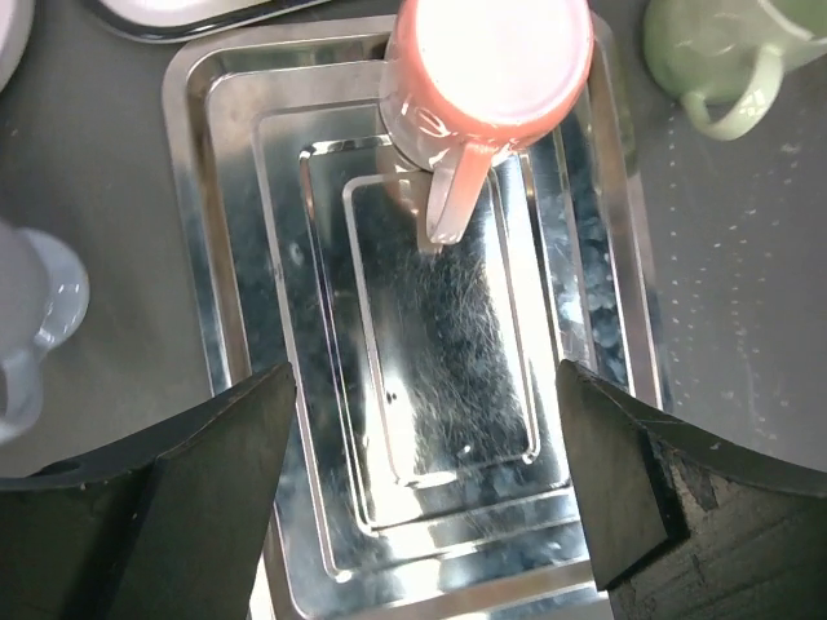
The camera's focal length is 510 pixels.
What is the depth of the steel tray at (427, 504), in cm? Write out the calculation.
True span ≈ 26.0 cm
Edge pixels: (205, 352), (650, 282)
Span in pixels = √((650 − 205)² + (352 − 282)²) = 450 px
Depth = focal length × true span ÷ span in pixels = 510 × 26.0 ÷ 450 = 29.5 cm
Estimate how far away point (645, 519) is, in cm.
8.8
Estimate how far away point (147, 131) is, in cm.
26.9
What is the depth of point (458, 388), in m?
0.292
